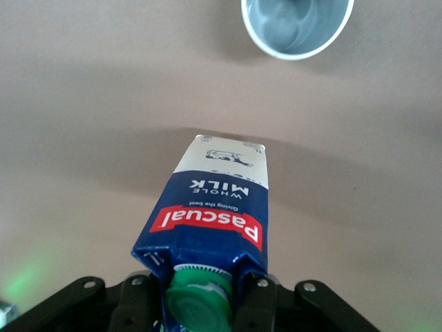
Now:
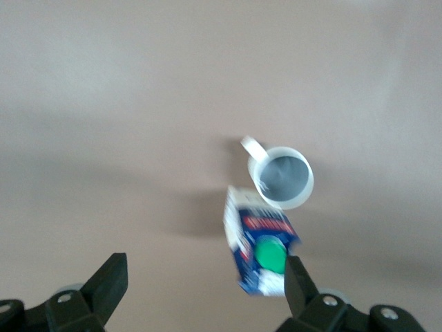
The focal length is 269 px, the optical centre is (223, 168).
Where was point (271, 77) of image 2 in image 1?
out of view
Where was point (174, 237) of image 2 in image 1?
[149, 141]
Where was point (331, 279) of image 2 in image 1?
[377, 199]
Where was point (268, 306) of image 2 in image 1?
[284, 233]
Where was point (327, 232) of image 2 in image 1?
[375, 127]
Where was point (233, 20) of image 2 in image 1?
out of view
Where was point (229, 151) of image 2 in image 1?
out of view
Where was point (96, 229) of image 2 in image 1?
[48, 134]
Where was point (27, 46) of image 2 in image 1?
out of view
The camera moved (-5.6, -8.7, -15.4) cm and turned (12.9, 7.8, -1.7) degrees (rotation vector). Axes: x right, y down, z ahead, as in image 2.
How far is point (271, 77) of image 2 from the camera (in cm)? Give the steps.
Same point in image 1: out of view, so can't triangulate
Estimated depth ≈ 44.5 cm
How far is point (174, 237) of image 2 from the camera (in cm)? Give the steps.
Same point in image 1: (149, 141)
Lens distortion: small
With the camera's turn undone = (149, 141) rotated by (-12.9, -7.8, 1.7) degrees = (107, 199)
Shift in x = 107 − 174 = -67 px
Pixels from centre = 107 − 223 = -116 px
Depth = (focal length × move right − pixels from centre × move ahead) / shift = (269 × (-5.6) − (-116) × (-15.4)) / (-67) = (-1506.4 − 1786.4) / (-67) = -3292.8 / (-67) = 49.1 cm
